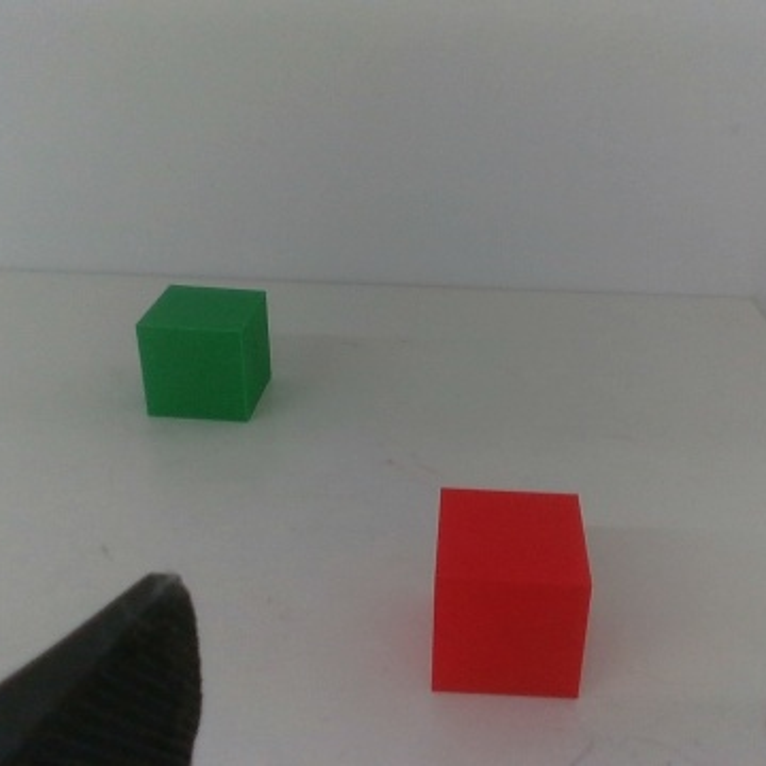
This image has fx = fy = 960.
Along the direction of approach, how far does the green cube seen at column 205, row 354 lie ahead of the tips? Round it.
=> 34 cm
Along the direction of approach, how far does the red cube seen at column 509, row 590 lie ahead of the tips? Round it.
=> 16 cm
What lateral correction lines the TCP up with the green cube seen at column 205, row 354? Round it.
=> left 12 cm
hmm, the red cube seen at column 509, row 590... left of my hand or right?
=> right
